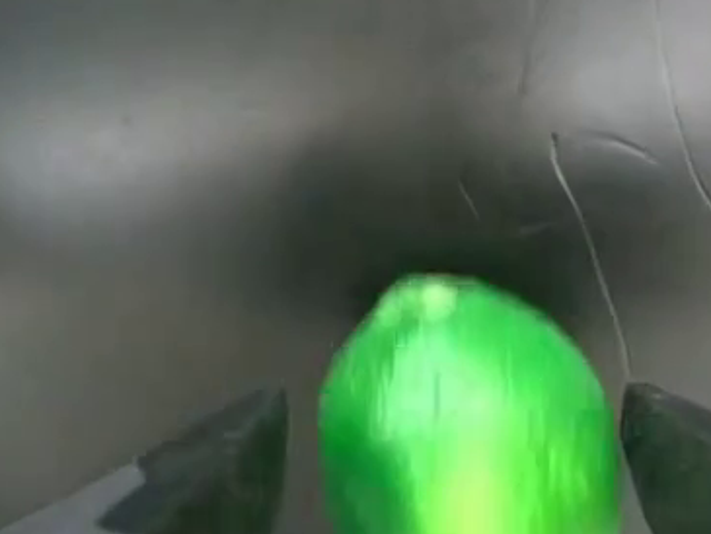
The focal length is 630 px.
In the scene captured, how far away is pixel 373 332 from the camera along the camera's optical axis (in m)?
0.09

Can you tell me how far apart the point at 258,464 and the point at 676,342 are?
8.4 centimetres

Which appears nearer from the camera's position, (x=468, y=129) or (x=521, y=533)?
(x=521, y=533)

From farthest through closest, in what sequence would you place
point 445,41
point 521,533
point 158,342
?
point 158,342
point 445,41
point 521,533

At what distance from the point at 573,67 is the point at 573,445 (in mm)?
62

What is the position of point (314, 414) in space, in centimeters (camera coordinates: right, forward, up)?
(-0.8, 13.3, -3.1)

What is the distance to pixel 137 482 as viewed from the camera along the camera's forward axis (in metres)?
0.07

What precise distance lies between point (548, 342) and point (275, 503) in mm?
48

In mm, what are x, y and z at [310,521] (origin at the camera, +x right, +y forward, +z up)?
(-10, 142, -58)

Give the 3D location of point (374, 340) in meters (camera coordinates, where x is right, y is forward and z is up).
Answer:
(0.003, 0.092, -0.011)

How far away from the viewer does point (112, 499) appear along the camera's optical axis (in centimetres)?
6.5

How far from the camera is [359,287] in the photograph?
12.2cm

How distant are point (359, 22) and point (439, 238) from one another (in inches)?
1.56

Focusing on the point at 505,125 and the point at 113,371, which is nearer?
the point at 505,125

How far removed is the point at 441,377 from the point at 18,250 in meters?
0.09

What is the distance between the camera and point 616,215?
0.370 feet

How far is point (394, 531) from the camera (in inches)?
3.36

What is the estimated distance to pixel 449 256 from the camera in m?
0.12

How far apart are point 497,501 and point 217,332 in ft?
0.23

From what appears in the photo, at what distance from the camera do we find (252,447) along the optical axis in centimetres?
8.4

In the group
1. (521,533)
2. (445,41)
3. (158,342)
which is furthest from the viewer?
(158,342)

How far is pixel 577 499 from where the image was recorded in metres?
0.09

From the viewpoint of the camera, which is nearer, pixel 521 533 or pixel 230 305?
pixel 521 533
